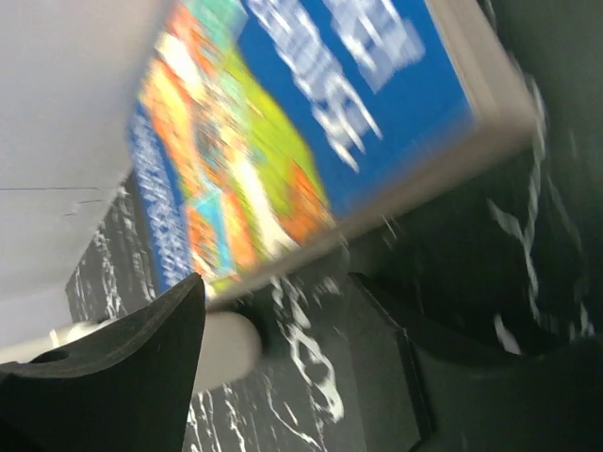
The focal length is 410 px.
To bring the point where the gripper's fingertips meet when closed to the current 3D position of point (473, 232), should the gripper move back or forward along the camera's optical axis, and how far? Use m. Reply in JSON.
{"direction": "back", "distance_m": 0.020}

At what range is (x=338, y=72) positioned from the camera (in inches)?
5.02

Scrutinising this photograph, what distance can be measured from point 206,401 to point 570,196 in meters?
0.266

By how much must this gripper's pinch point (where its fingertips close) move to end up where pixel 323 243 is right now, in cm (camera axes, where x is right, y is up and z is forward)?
(1.8, 1.4, 1.6)

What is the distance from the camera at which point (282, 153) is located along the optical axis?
0.500 feet

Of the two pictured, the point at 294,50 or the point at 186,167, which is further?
the point at 186,167

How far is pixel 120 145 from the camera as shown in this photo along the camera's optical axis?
0.313m

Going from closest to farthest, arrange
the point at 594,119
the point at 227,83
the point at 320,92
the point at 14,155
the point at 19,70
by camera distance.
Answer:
the point at 594,119, the point at 320,92, the point at 227,83, the point at 19,70, the point at 14,155

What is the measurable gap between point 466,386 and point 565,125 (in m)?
0.083

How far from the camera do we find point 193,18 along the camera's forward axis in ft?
0.627

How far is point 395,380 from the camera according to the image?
87mm

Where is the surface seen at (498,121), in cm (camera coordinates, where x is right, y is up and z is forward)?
(4.8, 2.6, 10.2)

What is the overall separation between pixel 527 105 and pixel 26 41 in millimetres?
223

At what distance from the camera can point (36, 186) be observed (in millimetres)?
321

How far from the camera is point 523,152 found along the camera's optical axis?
115 millimetres

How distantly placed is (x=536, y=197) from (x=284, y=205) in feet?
0.269

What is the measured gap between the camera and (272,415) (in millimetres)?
226

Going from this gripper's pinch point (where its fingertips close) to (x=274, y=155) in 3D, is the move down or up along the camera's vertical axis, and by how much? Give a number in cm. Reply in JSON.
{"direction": "up", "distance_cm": 4.7}

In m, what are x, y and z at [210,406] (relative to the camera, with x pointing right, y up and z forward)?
(-0.065, -0.129, 0.286)

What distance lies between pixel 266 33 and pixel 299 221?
0.071 m

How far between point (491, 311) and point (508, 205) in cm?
3.3

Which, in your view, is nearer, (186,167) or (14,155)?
(186,167)

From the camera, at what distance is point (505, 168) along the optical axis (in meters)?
0.119

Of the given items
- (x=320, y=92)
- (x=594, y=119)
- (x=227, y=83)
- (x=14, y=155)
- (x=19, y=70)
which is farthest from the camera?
(x=14, y=155)

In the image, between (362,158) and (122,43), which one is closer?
(362,158)

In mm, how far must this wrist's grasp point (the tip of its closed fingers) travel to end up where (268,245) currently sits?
23

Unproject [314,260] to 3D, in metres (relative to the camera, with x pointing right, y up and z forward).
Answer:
(0.005, -0.016, 0.186)
